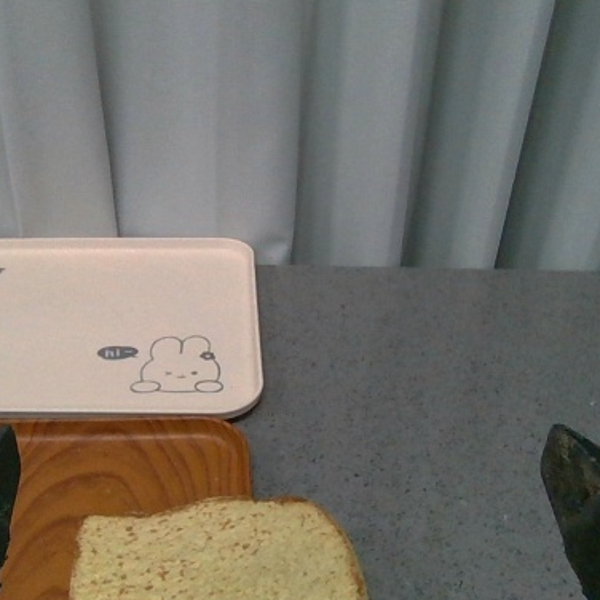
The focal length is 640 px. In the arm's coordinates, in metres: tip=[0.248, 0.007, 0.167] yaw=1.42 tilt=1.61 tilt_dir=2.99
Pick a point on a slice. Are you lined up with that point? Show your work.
Slice: at (217, 584)
Where the gripper would land if lowered vertically: below the image
Error right in the image ≈ -0.014 m
Error up in the image ≈ 0.125 m
Image right, in the arm's axes = (cos(yaw), sin(yaw)) = (cos(1.42), sin(1.42)) = (0.150, 0.989)
Image up, in the arm's axes = (-sin(yaw), cos(yaw)) = (-0.989, 0.150)
Move = error right × image right + error up × image up = -0.014 × (0.150, 0.989) + 0.125 × (-0.989, 0.150) = (-0.126, 0.005) m
Target = tip + move = (0.248, 0.007) + (-0.126, 0.005) = (0.122, 0.012) m
Distance to move = √((-0.126)² + 0.005²) = 0.126 m
Lined up (within 0.02 m)? 0.126 ≥ 0.02, so no
